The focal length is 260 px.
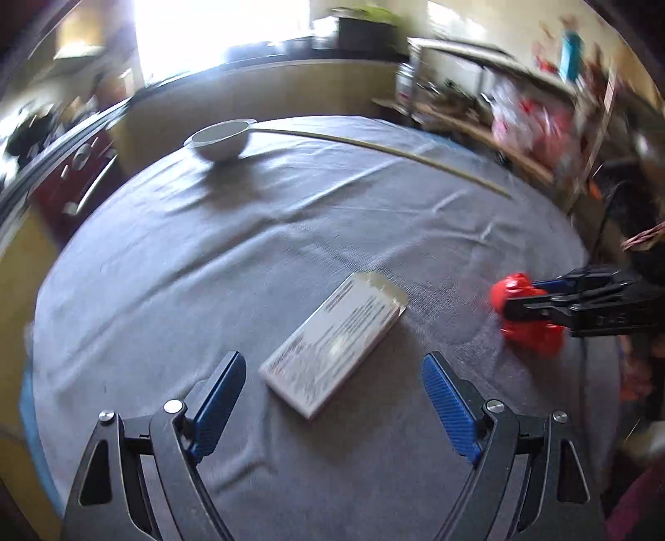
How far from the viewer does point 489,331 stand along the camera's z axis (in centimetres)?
18.5

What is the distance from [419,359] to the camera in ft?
0.569

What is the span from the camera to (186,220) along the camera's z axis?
0.271 metres

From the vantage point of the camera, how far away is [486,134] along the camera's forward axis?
0.613m

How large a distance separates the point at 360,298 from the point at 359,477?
4.86 inches

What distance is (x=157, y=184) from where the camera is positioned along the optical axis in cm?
34.1

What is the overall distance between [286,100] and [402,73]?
24.93 inches

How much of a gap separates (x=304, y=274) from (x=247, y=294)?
53 mm

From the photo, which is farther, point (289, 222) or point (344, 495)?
point (289, 222)

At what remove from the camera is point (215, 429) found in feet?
0.247

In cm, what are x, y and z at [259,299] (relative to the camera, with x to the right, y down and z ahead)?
(-6.0, 1.0, 20.4)

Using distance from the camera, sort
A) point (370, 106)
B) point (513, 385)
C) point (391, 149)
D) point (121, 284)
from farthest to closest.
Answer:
1. point (370, 106)
2. point (391, 149)
3. point (121, 284)
4. point (513, 385)

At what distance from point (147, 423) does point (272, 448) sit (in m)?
0.097

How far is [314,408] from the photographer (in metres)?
0.140

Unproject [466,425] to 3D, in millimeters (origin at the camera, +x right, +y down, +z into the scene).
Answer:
(44, 46, 67)

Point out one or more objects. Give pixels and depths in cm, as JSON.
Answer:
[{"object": "flat white printed box", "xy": [337, 346], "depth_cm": 16.3}]

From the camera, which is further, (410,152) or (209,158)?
(410,152)

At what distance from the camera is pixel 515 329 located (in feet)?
0.536
